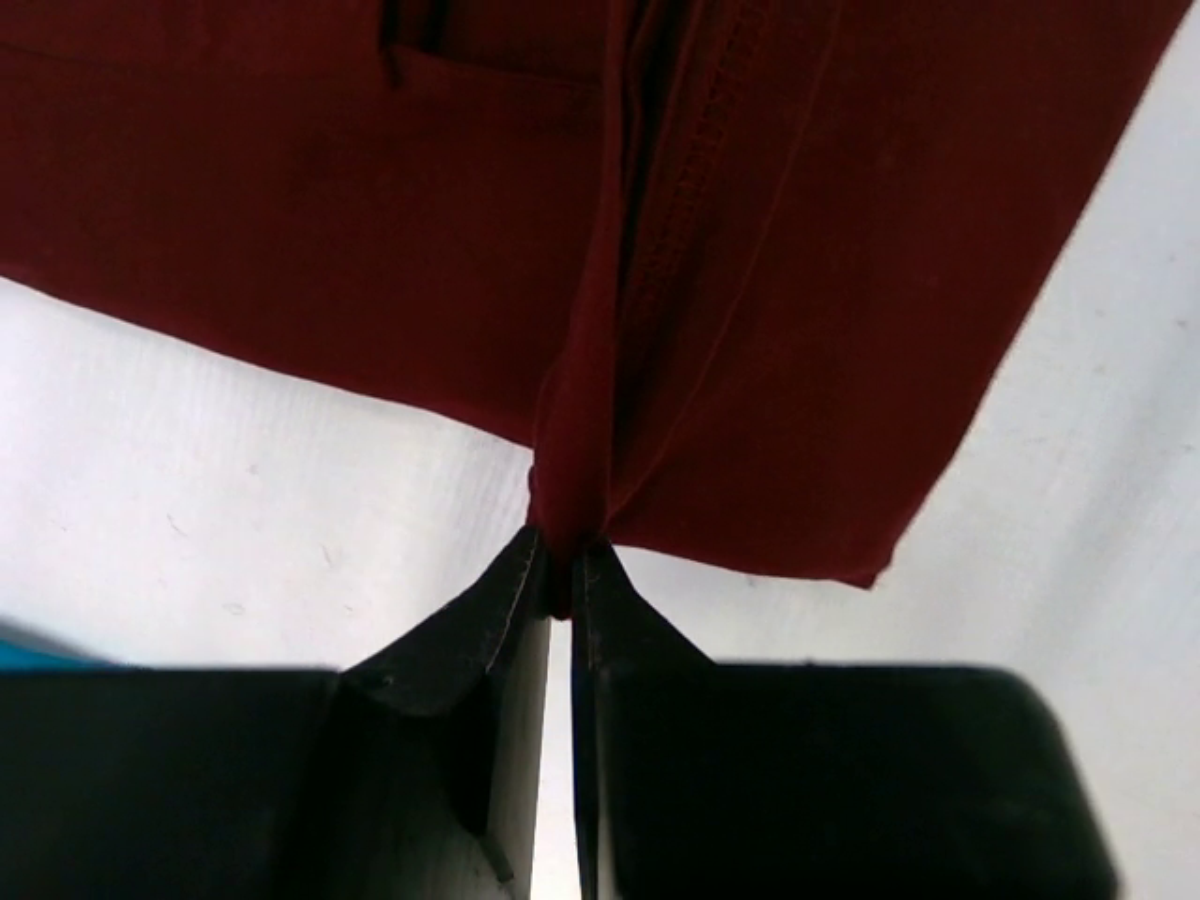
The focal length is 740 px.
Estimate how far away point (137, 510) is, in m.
0.260
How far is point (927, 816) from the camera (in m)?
0.030
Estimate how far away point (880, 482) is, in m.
0.234
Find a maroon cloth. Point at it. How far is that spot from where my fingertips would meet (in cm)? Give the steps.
Where the fingertips would meet: pixel (563, 545), depth ≈ 14.9 cm
Maroon cloth: pixel (722, 404), depth ≈ 22.8 cm
Forward = object depth − fingertip depth = 22.8 − 14.9 = 7.9 cm
Right of the fingertips ≈ 4.6 cm
Down from the fingertips ≈ -3.5 cm
Distance = √(forward² + right² + down²) = √(7.9² + 4.6² + (-3.5)²) = 9.8 cm
